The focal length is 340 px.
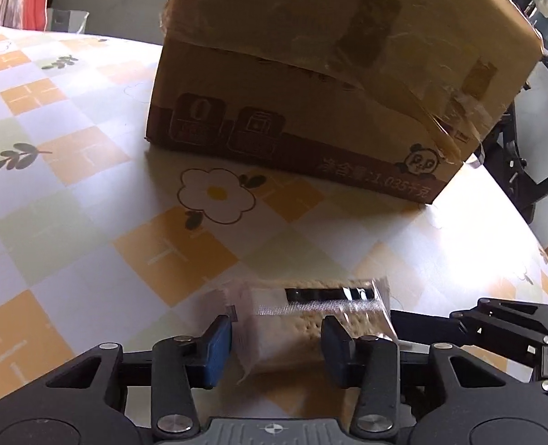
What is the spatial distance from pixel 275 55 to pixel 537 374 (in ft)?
0.764

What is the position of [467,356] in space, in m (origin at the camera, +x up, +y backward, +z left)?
(-0.038, -0.081, -0.057)

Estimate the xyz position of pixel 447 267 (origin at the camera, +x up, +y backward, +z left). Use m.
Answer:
(-0.039, -0.280, -0.158)

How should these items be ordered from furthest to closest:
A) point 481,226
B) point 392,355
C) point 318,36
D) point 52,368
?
point 481,226
point 318,36
point 52,368
point 392,355

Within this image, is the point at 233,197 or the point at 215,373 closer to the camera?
the point at 215,373

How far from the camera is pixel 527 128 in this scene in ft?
4.457

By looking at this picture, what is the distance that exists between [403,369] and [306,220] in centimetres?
16.5

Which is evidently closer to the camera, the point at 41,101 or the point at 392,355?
the point at 392,355

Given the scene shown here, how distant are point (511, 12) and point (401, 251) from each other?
0.721ft

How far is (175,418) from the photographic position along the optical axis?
60mm

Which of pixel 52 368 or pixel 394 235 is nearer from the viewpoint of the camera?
pixel 52 368

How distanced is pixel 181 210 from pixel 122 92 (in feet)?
0.525

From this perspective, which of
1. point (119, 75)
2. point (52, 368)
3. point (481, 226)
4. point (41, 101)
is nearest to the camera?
point (52, 368)

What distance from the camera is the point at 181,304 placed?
16.8cm

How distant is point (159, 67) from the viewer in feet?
0.646

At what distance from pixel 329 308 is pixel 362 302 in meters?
0.023

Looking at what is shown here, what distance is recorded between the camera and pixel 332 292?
0.554 ft

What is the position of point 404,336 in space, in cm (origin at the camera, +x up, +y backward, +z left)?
(-6.9, -18.9, -8.1)

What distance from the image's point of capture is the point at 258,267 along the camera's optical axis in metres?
0.203

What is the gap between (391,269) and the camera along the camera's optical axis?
0.248 m

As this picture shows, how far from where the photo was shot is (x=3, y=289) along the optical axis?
130 millimetres

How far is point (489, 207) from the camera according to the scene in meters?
0.426

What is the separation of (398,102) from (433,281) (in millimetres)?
146
